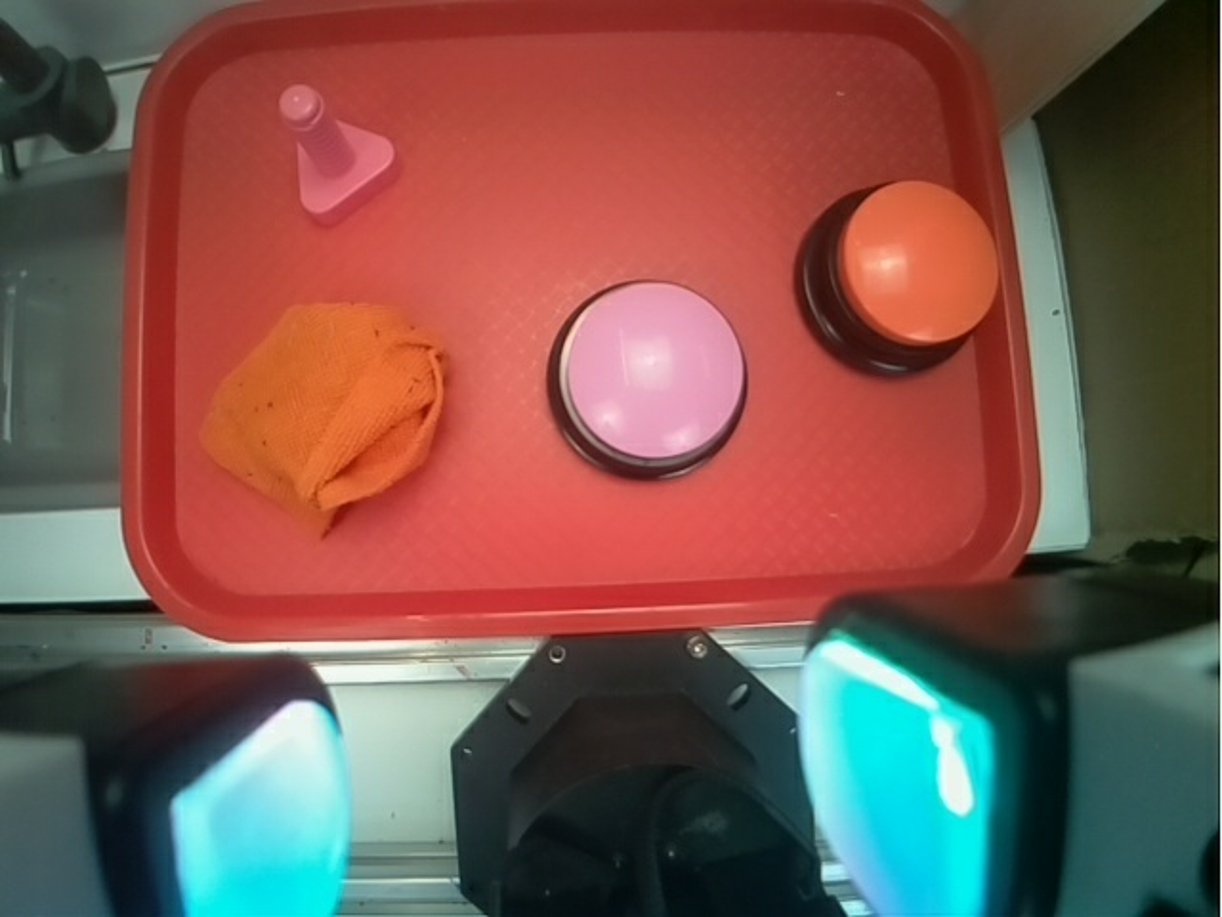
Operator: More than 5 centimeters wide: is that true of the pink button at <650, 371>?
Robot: yes
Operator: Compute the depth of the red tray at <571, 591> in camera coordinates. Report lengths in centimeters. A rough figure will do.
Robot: 28 centimeters or so.
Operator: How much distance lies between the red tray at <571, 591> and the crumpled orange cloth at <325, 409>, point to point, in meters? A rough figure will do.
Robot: Looks like 0.13 meters.
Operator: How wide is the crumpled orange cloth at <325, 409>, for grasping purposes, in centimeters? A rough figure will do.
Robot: Close to 10 centimeters.
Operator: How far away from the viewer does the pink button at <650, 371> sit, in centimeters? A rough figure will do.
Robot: Somewhere near 26 centimeters.
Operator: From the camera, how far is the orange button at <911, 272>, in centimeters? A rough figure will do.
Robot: The camera is 26 centimeters from the orange button at <911, 272>.
